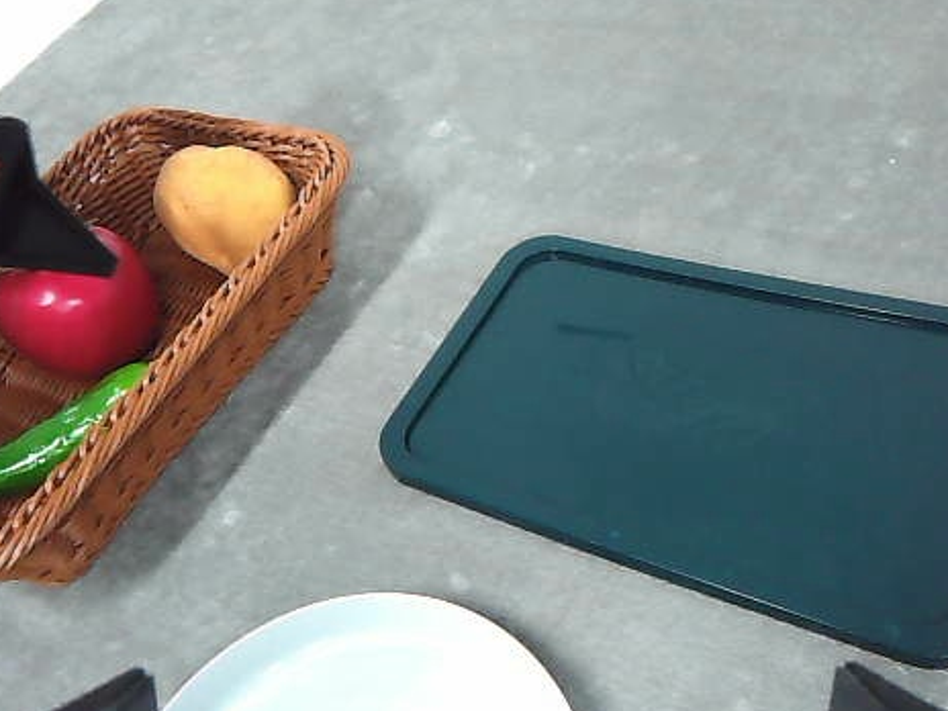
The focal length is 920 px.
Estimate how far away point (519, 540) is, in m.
0.391
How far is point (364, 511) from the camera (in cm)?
42.1
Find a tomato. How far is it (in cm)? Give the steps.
Pixel: (74, 315)
Opposite edges: (12, 345), (153, 274)
Size in the image = √((153 − 12)² + (345 − 274)²) = 158 px
Actual size ≈ 7.9 cm
Distance from the camera = focal length × actual size / size in the image = 920 × 7.9 / 158 = 46.0 cm
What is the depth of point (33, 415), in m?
0.510
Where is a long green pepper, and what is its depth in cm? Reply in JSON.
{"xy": [9, 458], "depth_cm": 44.2}
